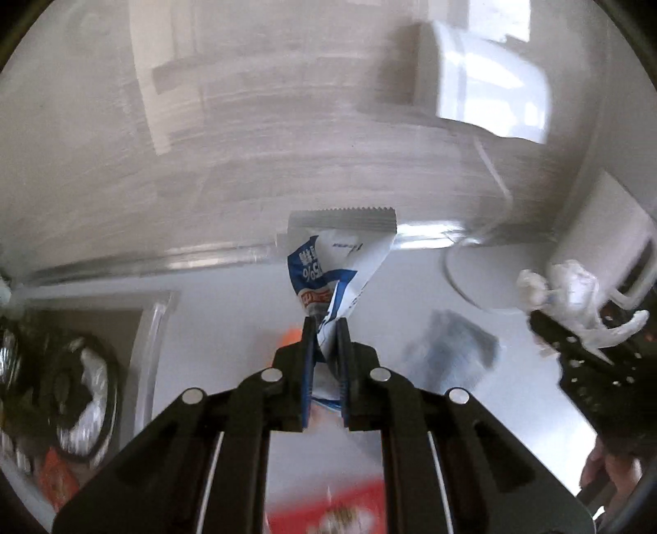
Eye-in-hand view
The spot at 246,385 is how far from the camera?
~0.072m
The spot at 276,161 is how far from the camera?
~0.282m
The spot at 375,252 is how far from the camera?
~0.104m
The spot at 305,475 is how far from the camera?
~0.185m
